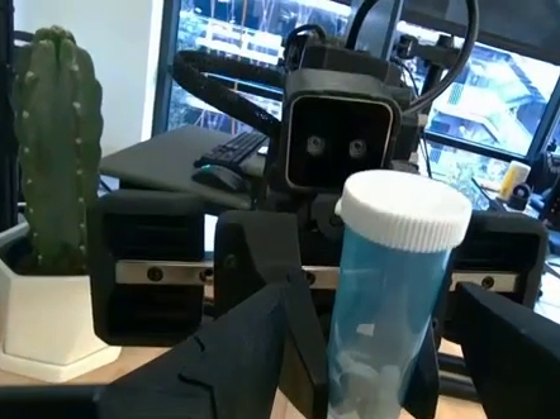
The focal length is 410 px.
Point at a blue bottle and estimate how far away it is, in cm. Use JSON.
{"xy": [403, 213], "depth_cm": 8.0}
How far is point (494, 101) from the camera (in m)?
3.400
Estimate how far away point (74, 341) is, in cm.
42.3
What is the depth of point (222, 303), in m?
0.158
